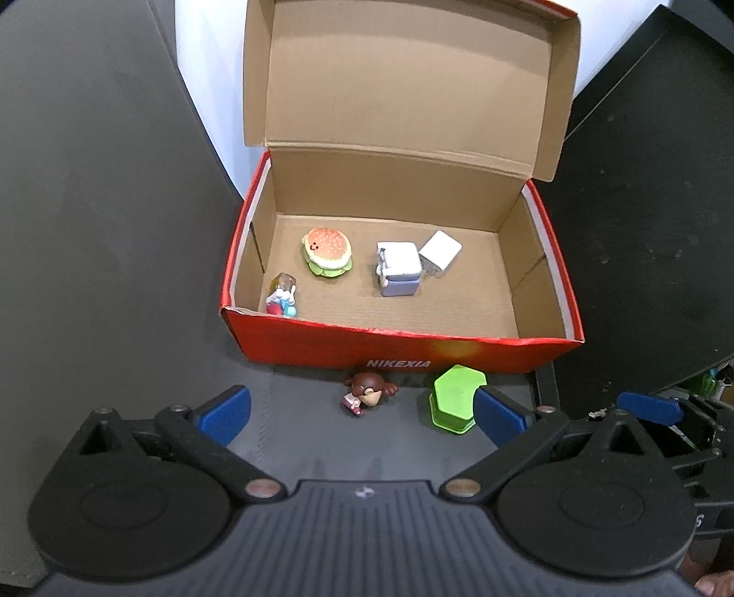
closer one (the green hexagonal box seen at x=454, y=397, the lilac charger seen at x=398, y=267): green hexagonal box
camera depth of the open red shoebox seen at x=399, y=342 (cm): 25.0
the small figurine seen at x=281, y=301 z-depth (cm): 32.3
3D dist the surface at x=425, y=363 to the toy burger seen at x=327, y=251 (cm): 15.8
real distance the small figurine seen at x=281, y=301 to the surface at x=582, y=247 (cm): 34.8
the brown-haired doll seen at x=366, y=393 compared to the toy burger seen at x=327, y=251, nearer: brown-haired doll
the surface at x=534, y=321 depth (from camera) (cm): 32.5
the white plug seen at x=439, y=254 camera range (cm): 37.6
